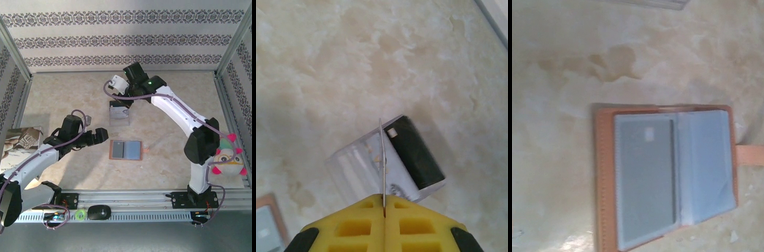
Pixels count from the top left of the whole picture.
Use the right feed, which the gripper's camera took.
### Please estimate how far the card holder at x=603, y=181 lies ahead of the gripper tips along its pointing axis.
About 8.5 centimetres.

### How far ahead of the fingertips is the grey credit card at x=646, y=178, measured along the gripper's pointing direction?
Estimated 10.2 centimetres.

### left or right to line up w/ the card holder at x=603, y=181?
Left!

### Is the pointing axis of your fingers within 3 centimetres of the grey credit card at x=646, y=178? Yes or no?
No

